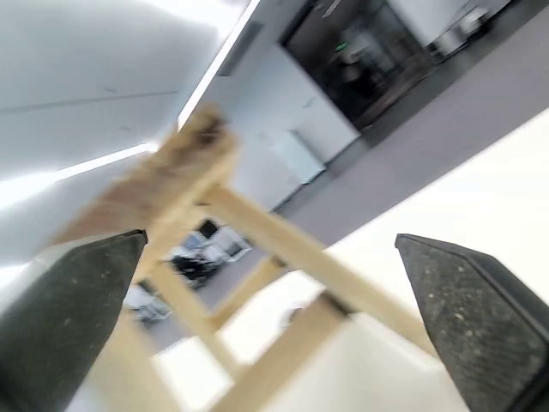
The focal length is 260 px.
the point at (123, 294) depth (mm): 81
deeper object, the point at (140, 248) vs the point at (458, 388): point at (140, 248)
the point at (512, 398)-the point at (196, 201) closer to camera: point at (512, 398)
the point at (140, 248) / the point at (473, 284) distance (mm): 98
